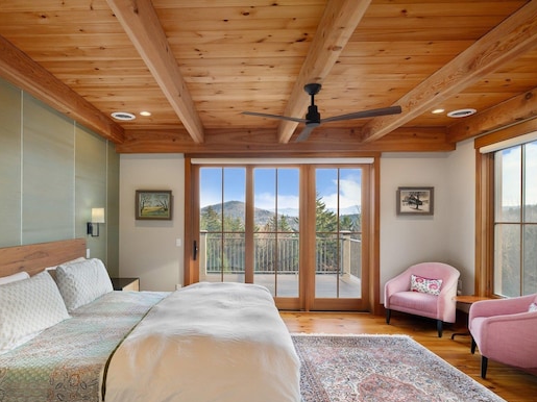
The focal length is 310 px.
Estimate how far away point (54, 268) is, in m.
2.839
